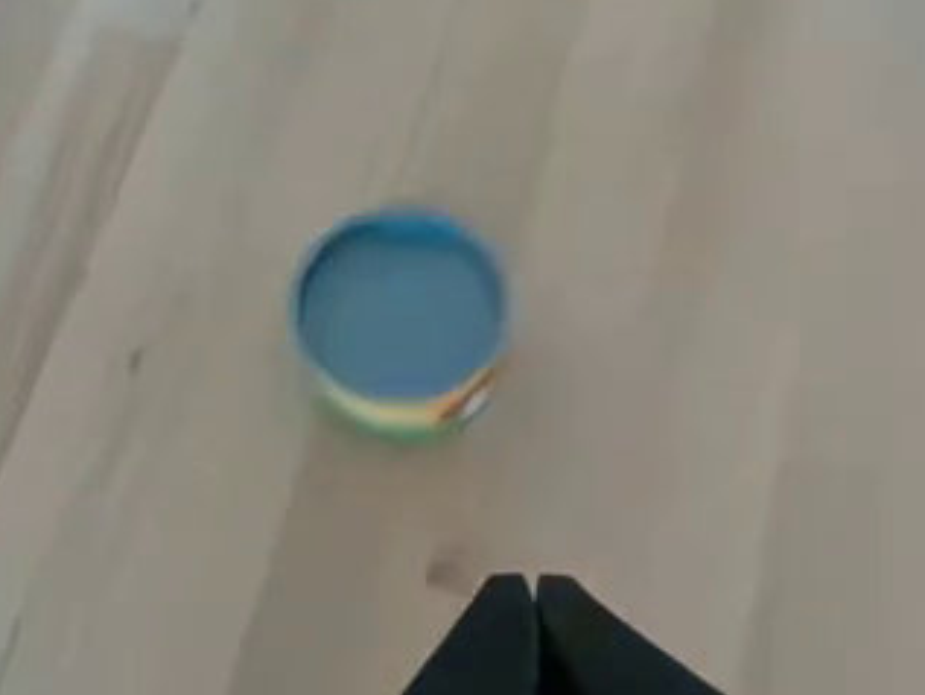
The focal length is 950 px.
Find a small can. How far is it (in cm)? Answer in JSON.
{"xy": [398, 299], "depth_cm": 28.6}
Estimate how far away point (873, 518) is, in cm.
28.8
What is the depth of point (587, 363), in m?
0.307
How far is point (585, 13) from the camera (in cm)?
35.1
